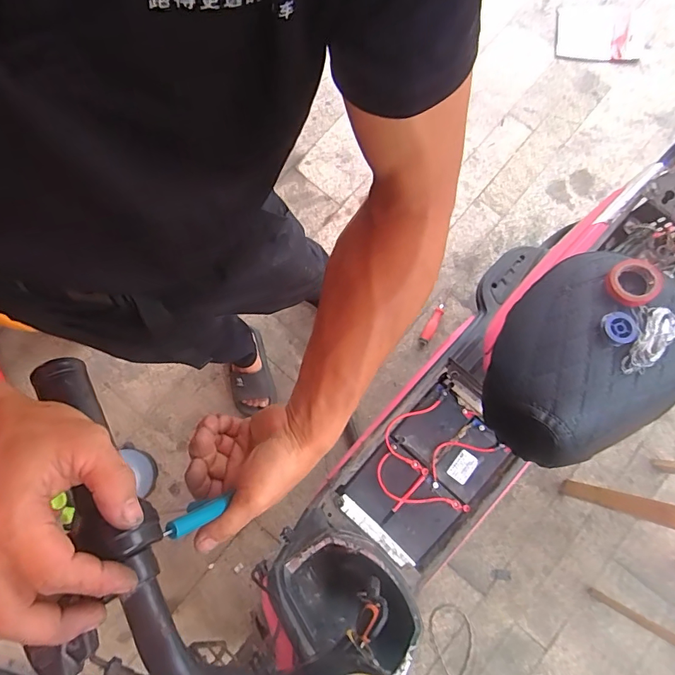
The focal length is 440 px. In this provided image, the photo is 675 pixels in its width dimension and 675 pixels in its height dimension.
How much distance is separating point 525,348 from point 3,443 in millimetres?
533

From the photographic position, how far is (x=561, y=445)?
0.527 m

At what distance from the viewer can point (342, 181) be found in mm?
1346

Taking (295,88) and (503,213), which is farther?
(503,213)

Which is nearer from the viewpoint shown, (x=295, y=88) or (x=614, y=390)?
(x=295, y=88)

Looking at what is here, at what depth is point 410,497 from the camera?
2.918ft

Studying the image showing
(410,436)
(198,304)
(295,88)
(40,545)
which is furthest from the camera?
(410,436)

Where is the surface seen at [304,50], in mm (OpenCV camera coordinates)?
(-18, -157, 247)

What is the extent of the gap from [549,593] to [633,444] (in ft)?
1.551

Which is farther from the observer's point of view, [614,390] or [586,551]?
[586,551]

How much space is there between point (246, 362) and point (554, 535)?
0.952 metres

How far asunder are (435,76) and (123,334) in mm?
426

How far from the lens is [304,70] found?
0.271 m

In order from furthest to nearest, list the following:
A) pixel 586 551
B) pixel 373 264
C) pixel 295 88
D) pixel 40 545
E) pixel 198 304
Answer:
pixel 586 551
pixel 198 304
pixel 373 264
pixel 295 88
pixel 40 545

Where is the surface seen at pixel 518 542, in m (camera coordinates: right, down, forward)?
(0.487, 0.554, 1.186)

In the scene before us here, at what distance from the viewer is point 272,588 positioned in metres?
0.616

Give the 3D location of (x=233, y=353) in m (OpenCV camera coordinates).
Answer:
(-0.251, 0.040, 1.062)

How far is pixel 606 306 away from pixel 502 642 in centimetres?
101.4

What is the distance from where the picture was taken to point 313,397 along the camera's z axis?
1.163ft

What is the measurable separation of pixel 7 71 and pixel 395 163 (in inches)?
8.01

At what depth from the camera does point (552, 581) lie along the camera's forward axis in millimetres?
1167

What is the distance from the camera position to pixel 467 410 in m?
0.919

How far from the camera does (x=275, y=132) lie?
34.9cm
